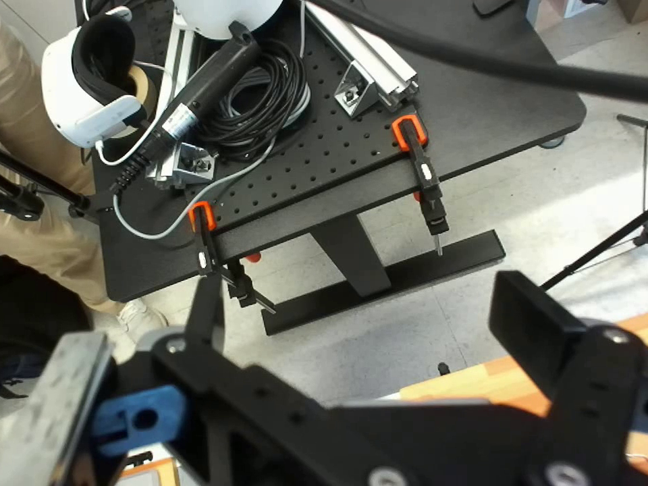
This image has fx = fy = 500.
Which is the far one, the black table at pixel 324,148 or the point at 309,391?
point at 309,391
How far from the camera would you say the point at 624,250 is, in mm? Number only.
1072
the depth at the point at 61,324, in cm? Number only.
114.9
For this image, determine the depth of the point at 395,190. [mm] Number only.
559
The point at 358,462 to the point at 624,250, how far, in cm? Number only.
117.2
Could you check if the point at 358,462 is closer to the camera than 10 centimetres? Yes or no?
yes
